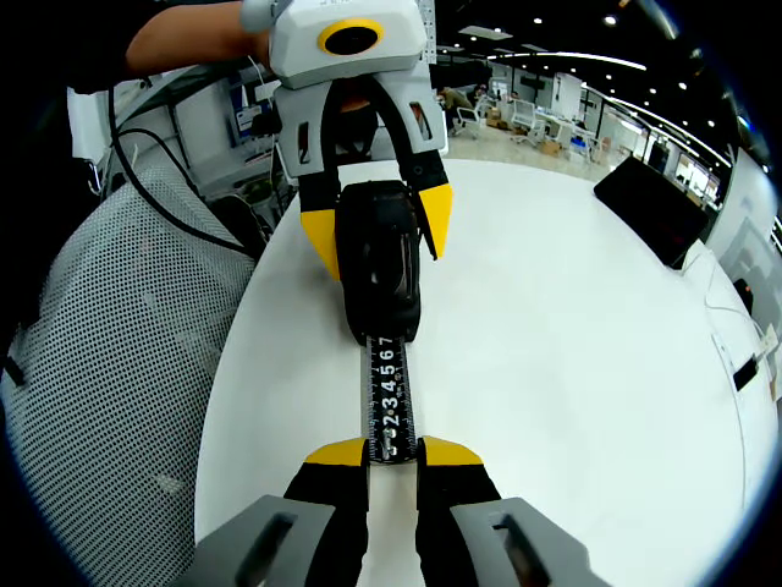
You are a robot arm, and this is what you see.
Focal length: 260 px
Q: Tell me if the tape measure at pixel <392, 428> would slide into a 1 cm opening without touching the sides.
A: no
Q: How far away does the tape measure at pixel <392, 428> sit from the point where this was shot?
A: 12.1 cm
